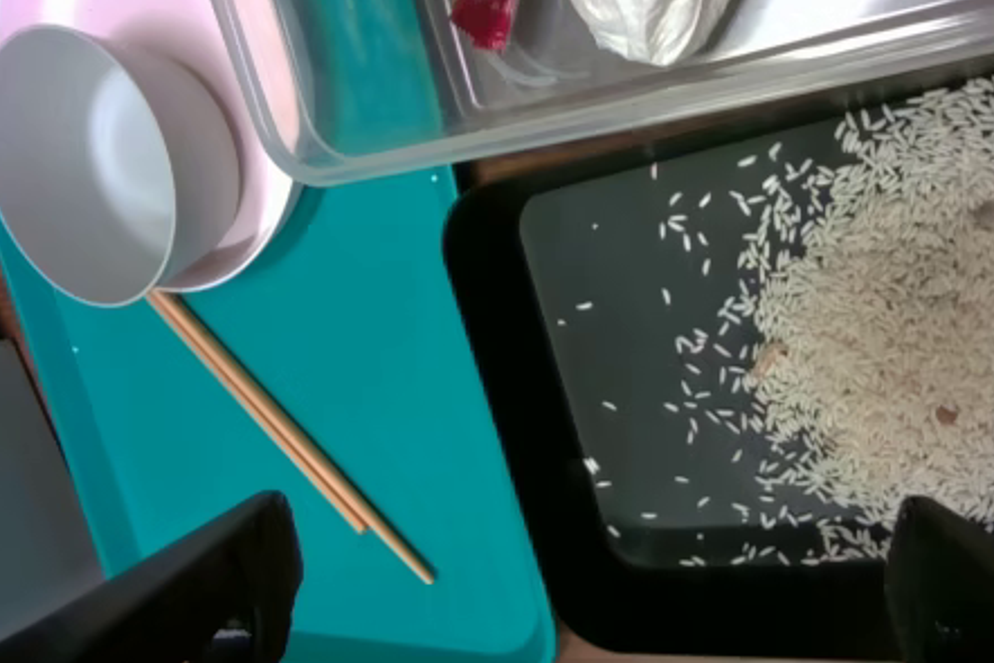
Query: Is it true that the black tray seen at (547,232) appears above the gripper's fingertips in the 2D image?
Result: Yes.
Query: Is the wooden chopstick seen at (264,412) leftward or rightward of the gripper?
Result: Left.
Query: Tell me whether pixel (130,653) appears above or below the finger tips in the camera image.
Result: Below.
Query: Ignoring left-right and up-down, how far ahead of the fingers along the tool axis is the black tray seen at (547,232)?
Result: Approx. 19.7 centimeters.
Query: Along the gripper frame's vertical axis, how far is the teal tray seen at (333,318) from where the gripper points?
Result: Down: 9.3 centimeters.
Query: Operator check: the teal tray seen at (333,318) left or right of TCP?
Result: Left.
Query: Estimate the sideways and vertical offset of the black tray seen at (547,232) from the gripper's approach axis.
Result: Left: 1.8 centimeters, then down: 3.7 centimeters.
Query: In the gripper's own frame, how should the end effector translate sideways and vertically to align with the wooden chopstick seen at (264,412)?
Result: Left: 16.5 centimeters, then down: 14.7 centimeters.
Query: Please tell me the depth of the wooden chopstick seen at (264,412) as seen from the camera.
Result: Approx. 36.5 centimeters.
